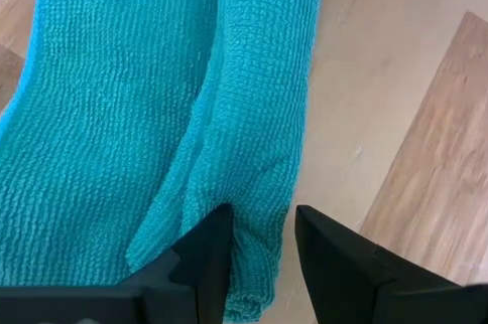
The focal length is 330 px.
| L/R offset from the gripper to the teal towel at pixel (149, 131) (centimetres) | 3.7 to the left |
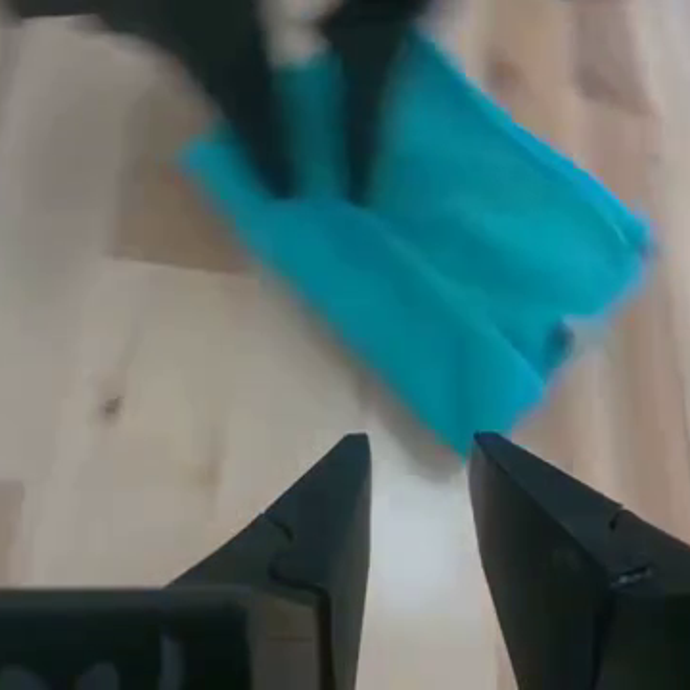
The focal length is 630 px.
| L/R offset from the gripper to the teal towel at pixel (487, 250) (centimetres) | 3.6 to the right |
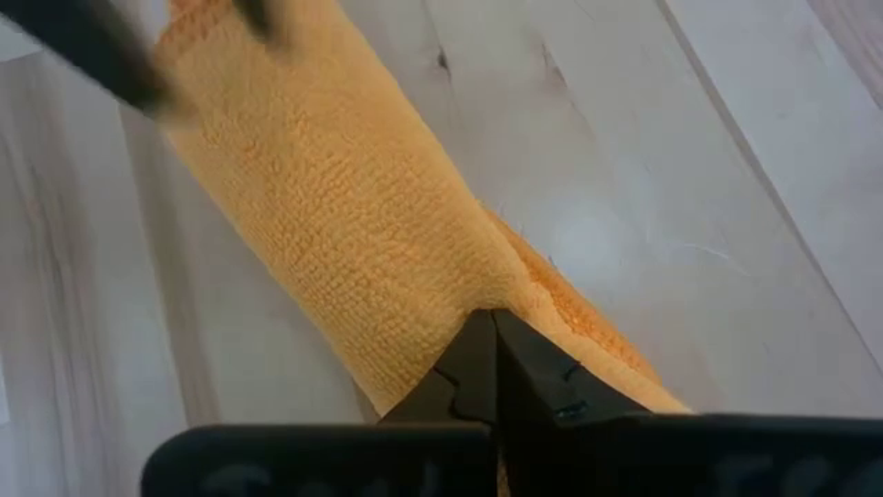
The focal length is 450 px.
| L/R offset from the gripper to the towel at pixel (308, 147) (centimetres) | 4.2 to the left |
